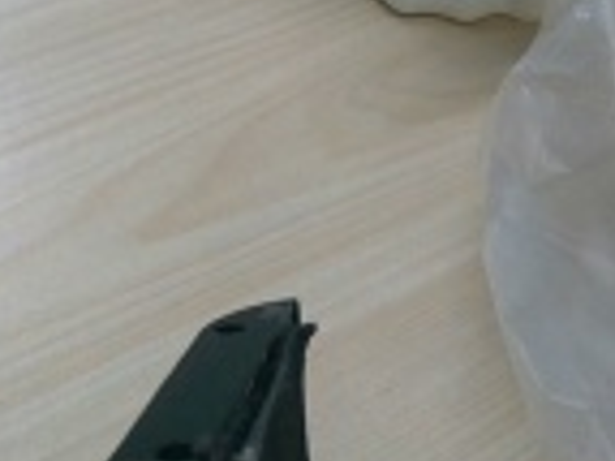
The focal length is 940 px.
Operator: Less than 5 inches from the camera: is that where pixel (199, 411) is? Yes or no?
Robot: yes
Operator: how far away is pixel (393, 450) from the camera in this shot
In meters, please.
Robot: 0.191 meters
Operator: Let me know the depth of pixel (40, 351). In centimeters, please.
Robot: 21.6 centimeters
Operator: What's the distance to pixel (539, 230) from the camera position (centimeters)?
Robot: 22.1 centimeters
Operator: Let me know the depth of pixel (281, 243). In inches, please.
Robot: 9.3 inches
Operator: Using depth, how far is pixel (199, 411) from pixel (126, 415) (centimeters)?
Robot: 12.9 centimeters
